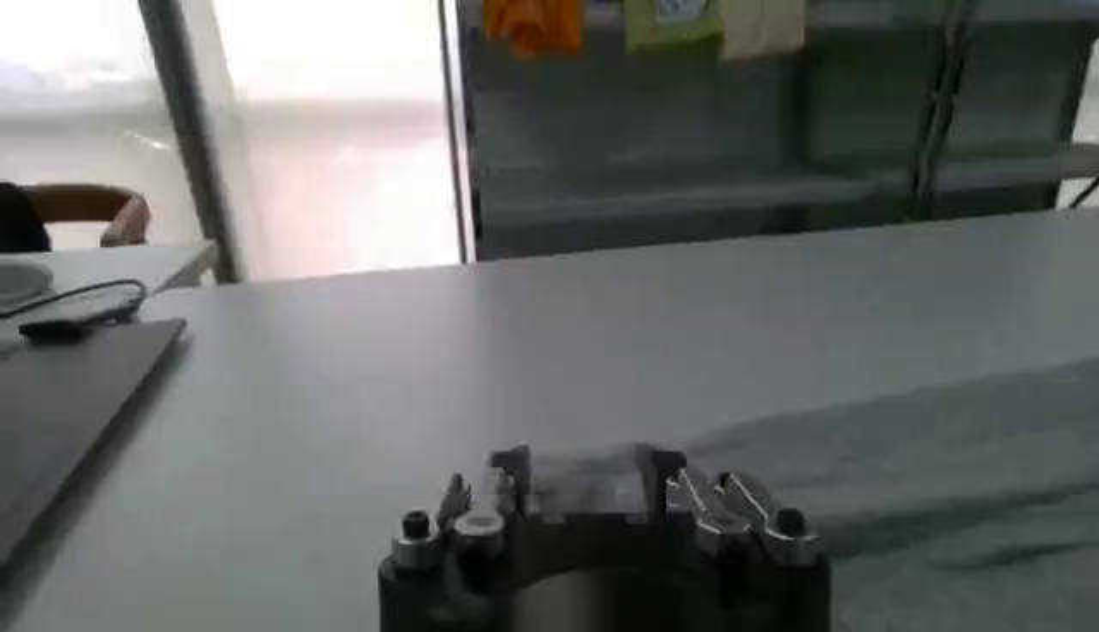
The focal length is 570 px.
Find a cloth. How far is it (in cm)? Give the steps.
Location: (521, 26)
Edge pixels: (485, 29), (582, 29)
Apparent size = 582 − 485 = 97 px
Actual size ≈ 17.8 cm
Distance = focal length × actual size / apparent size = 570 × 17.8 / 97 = 104.6 cm
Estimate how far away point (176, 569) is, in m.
0.23
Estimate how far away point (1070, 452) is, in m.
0.29
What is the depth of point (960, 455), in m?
0.29
